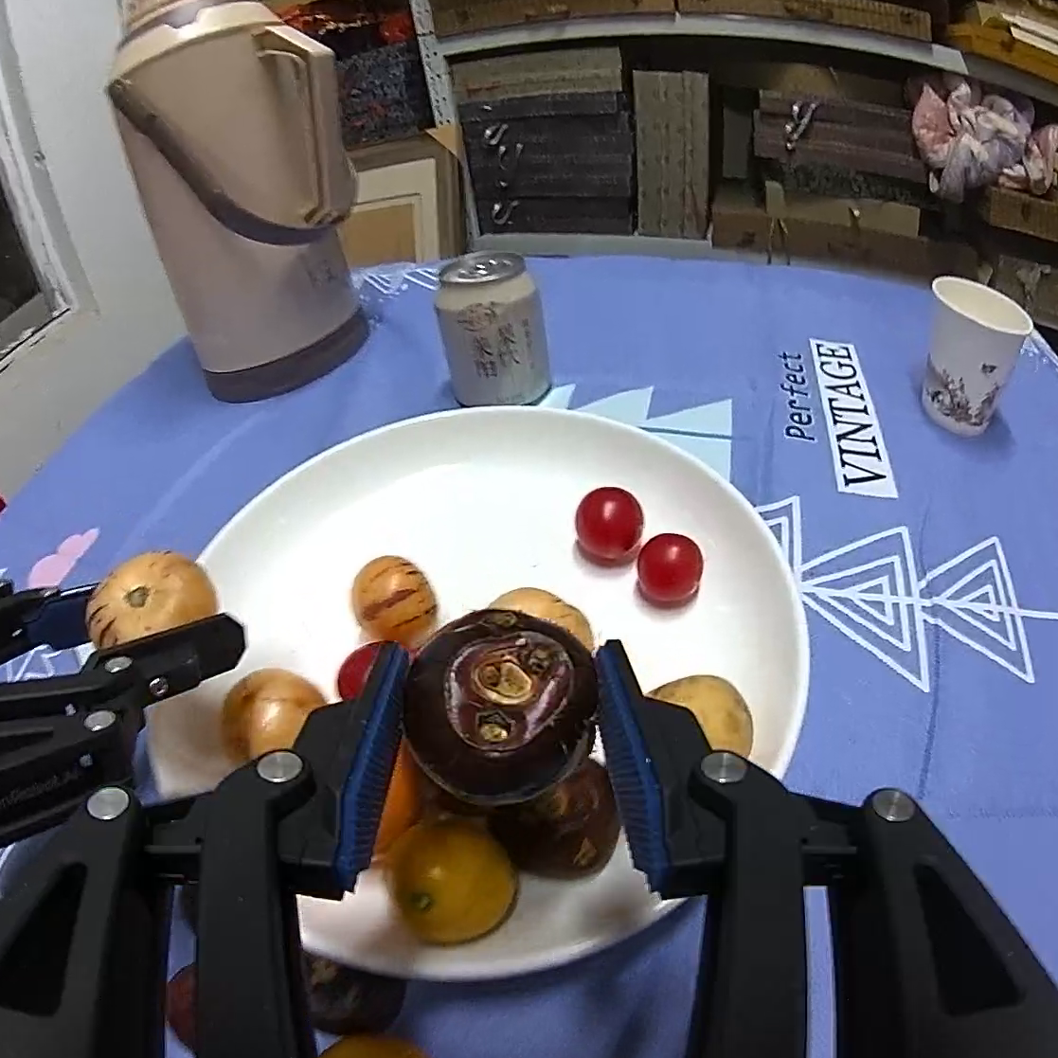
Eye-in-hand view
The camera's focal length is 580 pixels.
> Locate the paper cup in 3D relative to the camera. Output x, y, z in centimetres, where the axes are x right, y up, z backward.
(27.2, 10.2, -23.3)
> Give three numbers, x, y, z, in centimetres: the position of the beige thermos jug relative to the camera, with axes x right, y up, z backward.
(-19.0, 28.8, -29.7)
